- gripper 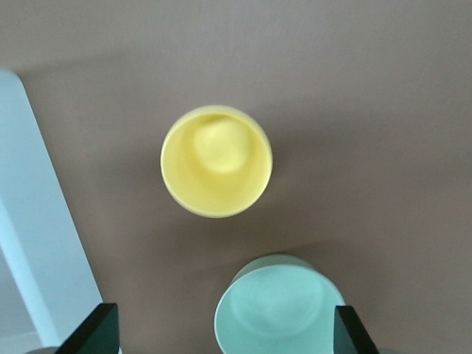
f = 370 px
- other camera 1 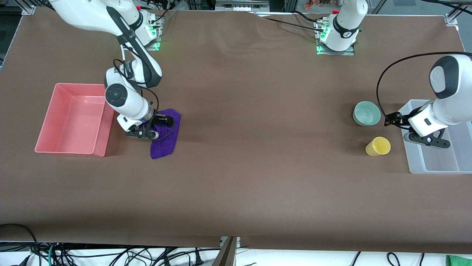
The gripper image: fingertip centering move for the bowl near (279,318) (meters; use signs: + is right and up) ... [0.039, -0.108]
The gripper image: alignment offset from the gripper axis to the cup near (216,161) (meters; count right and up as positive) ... [-0.022, 0.057]
